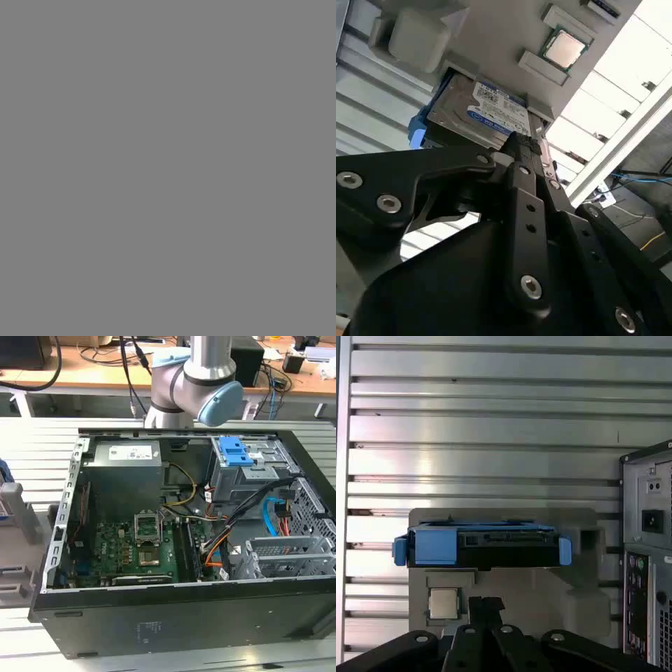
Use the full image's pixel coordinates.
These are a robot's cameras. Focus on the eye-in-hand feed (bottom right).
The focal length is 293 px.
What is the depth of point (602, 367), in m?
0.352
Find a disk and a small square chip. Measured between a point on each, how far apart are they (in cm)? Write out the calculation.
Disk: at (484, 543), depth: about 18.9 cm
Small square chip: at (442, 603), depth: about 32.3 cm
Difference in the image plane: about 9.4 cm
Depth difference = 32.3 - 18.9 = 13.4 cm
Total distance = sqrt(difference in the image plane^2 + depth difference^2) = sqrt(9.4^2 + 13.4^2) = 16.4 cm
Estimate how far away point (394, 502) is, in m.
0.346
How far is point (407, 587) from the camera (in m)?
0.342
